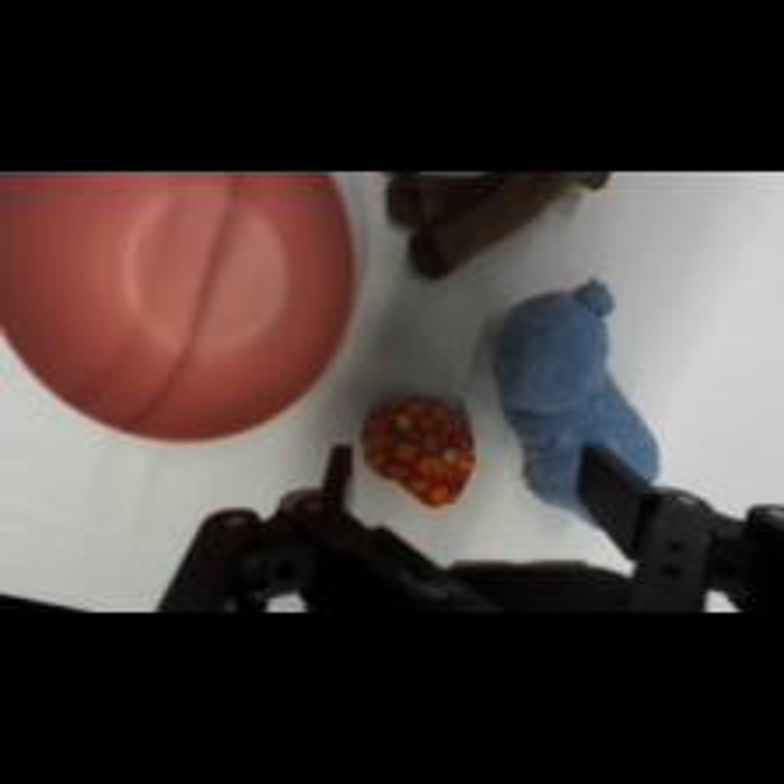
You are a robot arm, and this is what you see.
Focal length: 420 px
Which is closer to where the photo was taken from, the white desk at (736,299) or the light blue soft toy at (568,400)?

light blue soft toy

I'm wondering how far the red ball at (418,449) is from the white desk at (736,299). Measure in inches. Number only.

9.9

Checking: how far is the pink bowl at (166,299) from the light blue soft toy at (568,400), in inches? Number only.

9.6

will need to grip the red ball at (418,449), how wide is it
Measure in inches. Number only.

2.8

